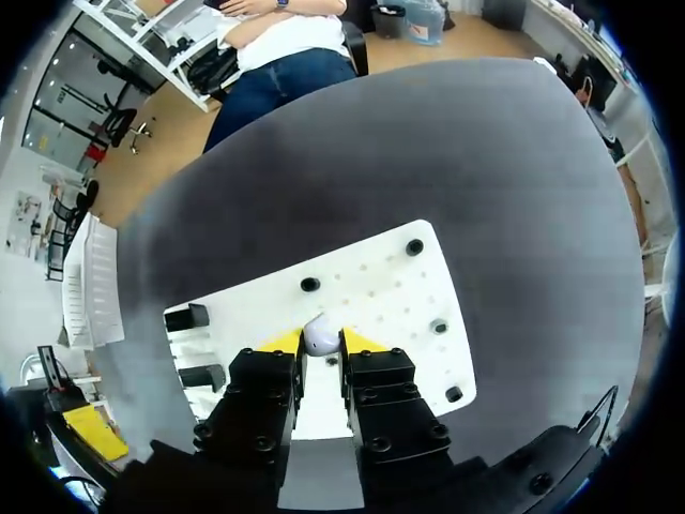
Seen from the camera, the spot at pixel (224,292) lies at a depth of 195 millimetres.
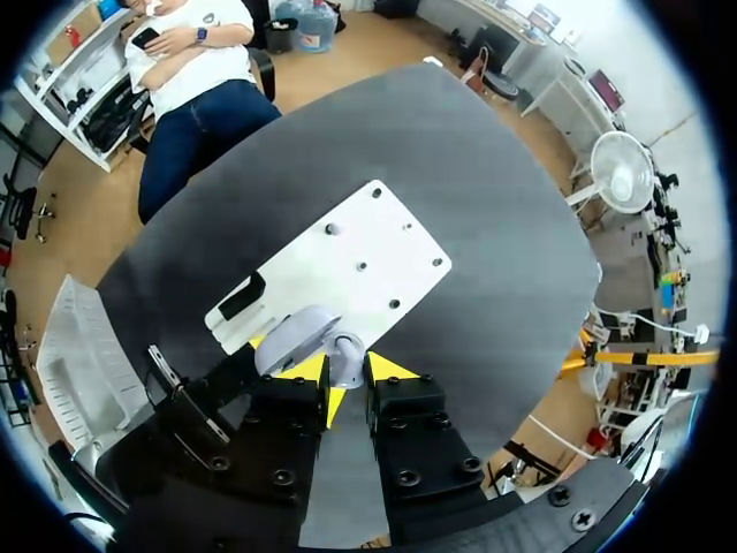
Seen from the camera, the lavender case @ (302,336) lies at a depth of 102 millimetres.
